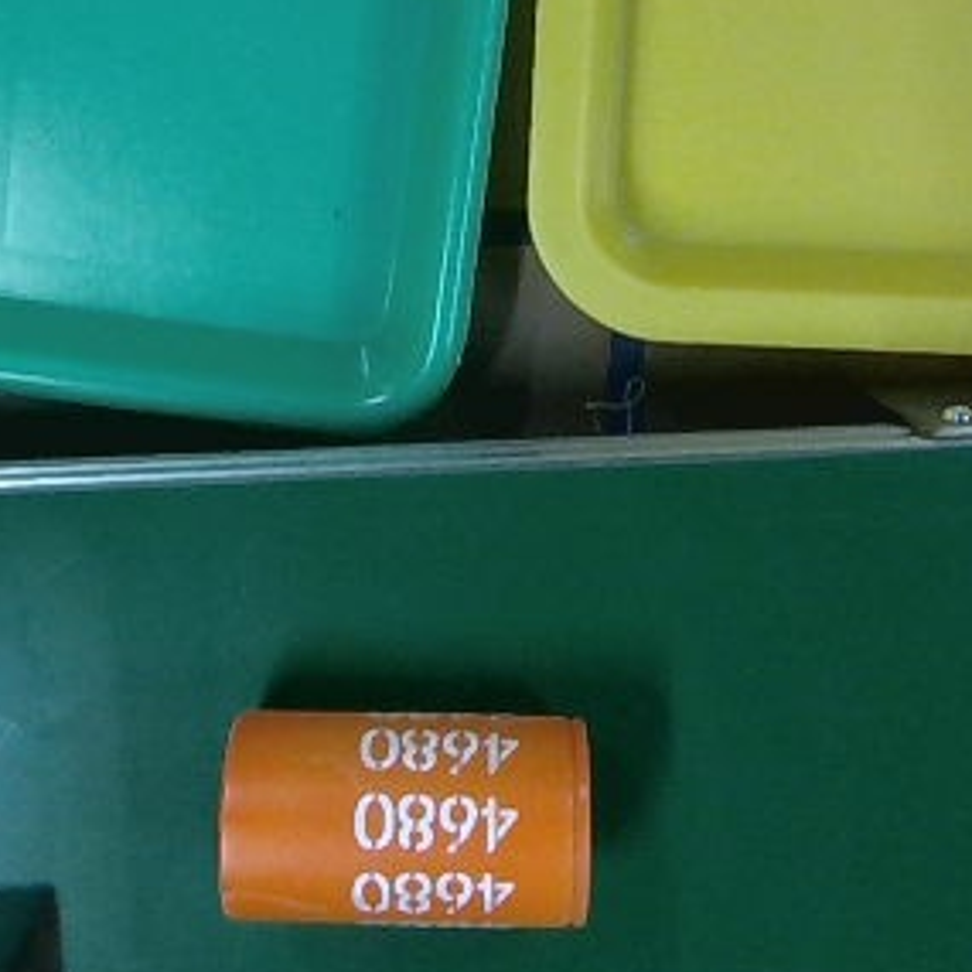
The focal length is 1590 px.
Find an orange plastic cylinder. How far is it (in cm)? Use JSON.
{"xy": [376, 820], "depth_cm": 34.4}
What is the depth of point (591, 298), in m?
0.399
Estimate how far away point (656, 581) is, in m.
0.369
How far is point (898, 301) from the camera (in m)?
0.399
